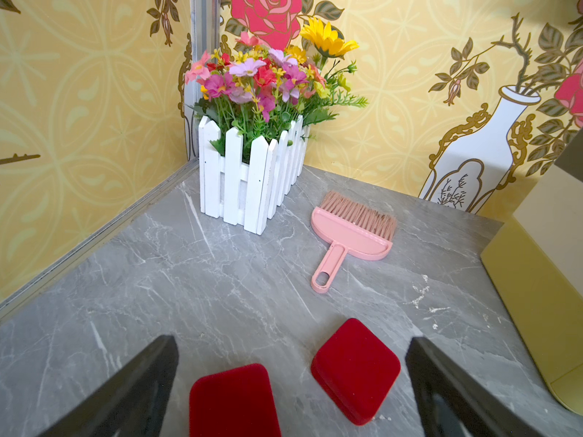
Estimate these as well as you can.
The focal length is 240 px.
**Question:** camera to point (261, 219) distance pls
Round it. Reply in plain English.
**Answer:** Its depth is about 31 centimetres.

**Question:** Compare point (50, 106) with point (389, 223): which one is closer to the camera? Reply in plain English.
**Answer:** Point (50, 106) is nearer the lens.

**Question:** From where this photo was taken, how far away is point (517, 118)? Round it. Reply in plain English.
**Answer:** Roughly 42 centimetres.

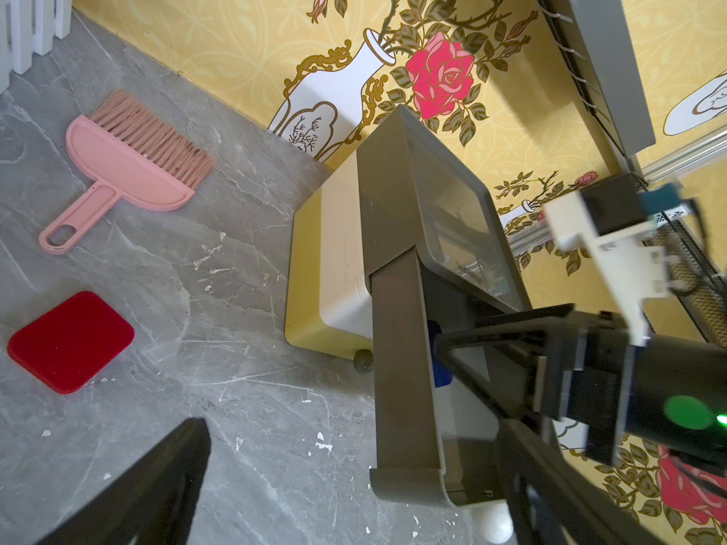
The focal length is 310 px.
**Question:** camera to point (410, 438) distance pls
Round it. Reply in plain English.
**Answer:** Its depth is about 20 centimetres.

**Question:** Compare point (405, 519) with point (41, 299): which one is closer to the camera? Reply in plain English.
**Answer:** Point (41, 299) is nearer the lens.

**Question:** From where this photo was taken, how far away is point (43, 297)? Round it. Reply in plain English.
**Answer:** Roughly 23 centimetres.

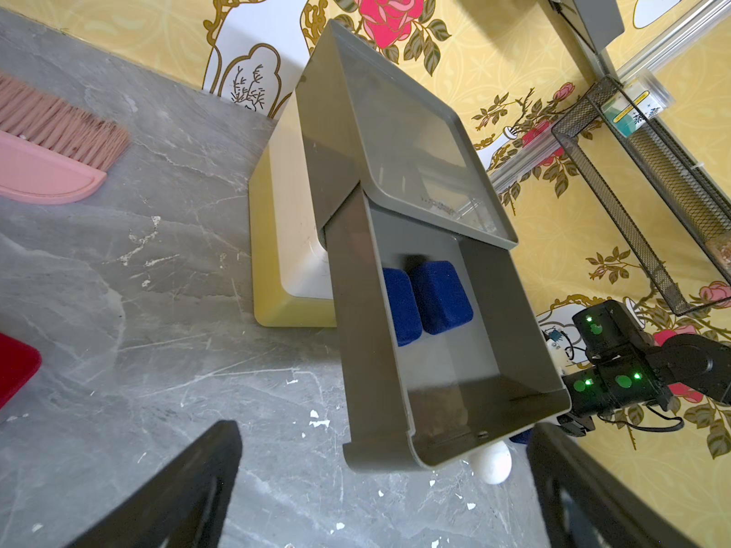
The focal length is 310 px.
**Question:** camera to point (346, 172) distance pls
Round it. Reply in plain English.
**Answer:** Its depth is about 22 centimetres.

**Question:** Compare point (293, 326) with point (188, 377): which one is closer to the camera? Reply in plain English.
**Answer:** Point (188, 377) is nearer the lens.

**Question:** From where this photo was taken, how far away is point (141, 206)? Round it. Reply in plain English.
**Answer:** Roughly 32 centimetres.

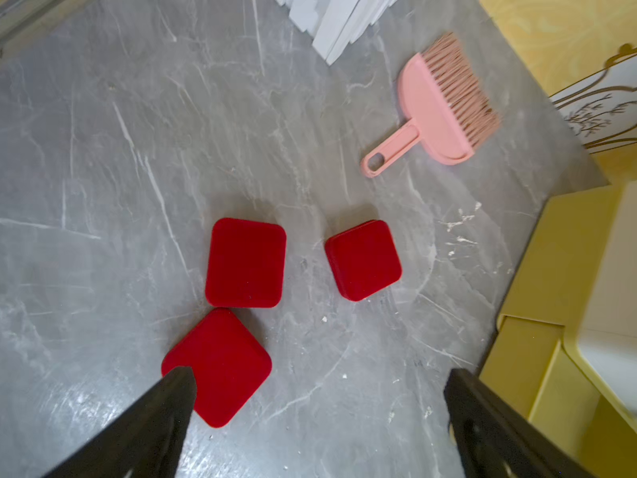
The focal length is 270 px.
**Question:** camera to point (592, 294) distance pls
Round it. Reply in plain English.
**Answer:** Its depth is about 25 centimetres.

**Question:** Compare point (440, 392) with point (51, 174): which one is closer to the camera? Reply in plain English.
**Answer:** Point (51, 174) is nearer the lens.

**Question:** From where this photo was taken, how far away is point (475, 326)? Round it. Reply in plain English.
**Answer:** Roughly 29 centimetres.

